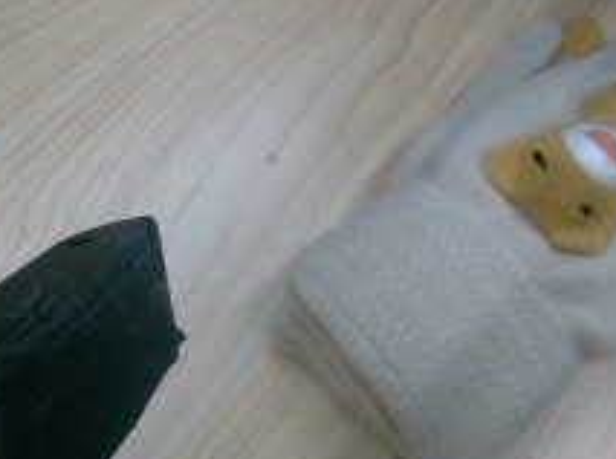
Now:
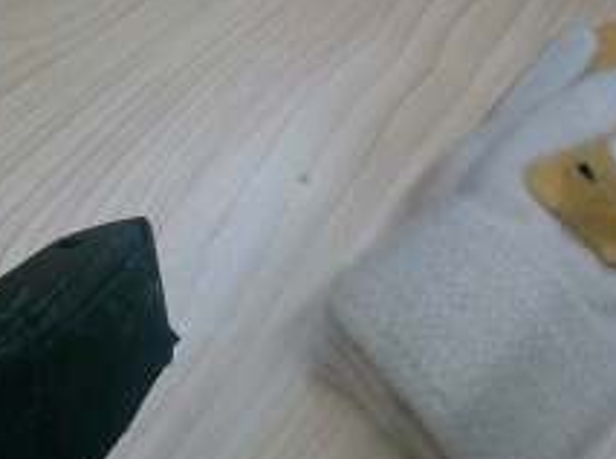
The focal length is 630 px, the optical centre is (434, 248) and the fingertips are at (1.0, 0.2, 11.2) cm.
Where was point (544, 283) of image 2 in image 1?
[496, 265]
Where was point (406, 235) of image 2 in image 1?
[367, 215]
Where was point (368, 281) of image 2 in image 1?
[329, 259]
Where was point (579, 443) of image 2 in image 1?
[525, 415]
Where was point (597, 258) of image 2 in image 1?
[548, 242]
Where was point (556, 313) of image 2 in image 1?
[506, 293]
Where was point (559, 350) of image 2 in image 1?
[508, 328]
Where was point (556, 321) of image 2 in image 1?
[506, 301]
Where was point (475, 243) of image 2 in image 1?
[432, 226]
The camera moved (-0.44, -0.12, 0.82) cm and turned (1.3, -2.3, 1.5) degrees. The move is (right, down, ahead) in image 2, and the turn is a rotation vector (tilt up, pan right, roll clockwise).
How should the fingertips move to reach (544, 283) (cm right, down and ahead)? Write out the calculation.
Match in image 1: (496, 265)
Lens distortion: small
Corrected for the turn = (496, 265) rotated by (-1.3, 2.3, -1.5) degrees = (522, 277)
Parallax in x = 522 - 544 = -22 px
Pixels from centre = 522 - 434 = 88 px
Depth = (focal length * move right - pixels from centre * move ahead) / parallax = (630 * (-0.44) - 88 * 0.82) / (-22) = (-277.2 - 72.16) / (-22) = -349.36 / (-22) = 15.9 cm
Right of the camera = (x - centre x) * depth / focal length = (544 - 434) * 15.9 / 630 = 2.8 cm
Down from the camera = (y - centre y) * depth / focal length = (283 - 248) * 15.9 / 630 = 0.9 cm
From the fingertips = (right, down, depth) - fingertips = (2.8, 0.9, 15.9) - (1.0, 0.2, 11.2) = (1.8, 0.7, 4.7) cm
Would closing now pinch that exact spot? no
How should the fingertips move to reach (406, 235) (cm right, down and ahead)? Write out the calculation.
Match in image 1: (367, 215)
Lens distortion: small
Corrected for the turn = (367, 215) rotated by (-1.3, 2.3, -1.5) degrees = (392, 231)
Parallax in x = 392 - 406 = -14 px
Pixels from centre = 392 - 434 = -42 px
Depth = (focal length * move right - pixels from centre * move ahead) / parallax = (630 * (-0.44) - (-42) * 0.82) / (-14) = (-277.2 - (-34.44)) / (-14) = -242.76 / (-14) = 17.3 cm
Right of the camera = (x - centre x) * depth / focal length = (406 - 434) * 17.3 / 630 = -0.8 cm
Down from the camera = (y - centre y) * depth / focal length = (235 - 248) * 17.3 / 630 = -0.4 cm
From the fingertips = (right, down, depth) - fingertips = (-0.8, -0.4, 17.3) - (1.0, 0.2, 11.2) = (-1.8, -0.6, 6.1) cm
Would closing now pinch that exact spot? no
